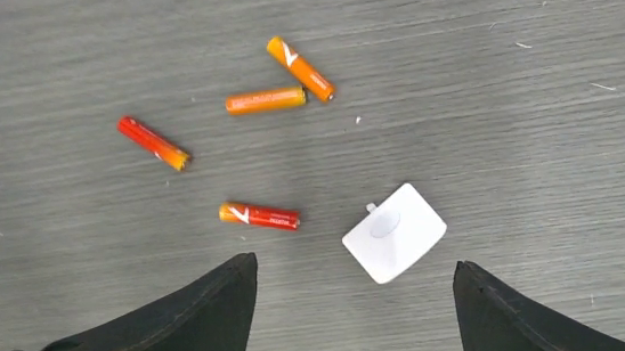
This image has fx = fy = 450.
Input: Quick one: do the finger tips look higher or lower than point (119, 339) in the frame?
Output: higher
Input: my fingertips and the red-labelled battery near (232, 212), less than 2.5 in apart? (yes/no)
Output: no
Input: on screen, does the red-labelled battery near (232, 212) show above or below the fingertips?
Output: above
